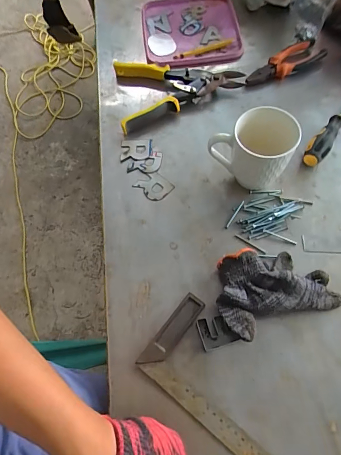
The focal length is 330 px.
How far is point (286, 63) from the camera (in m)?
0.586
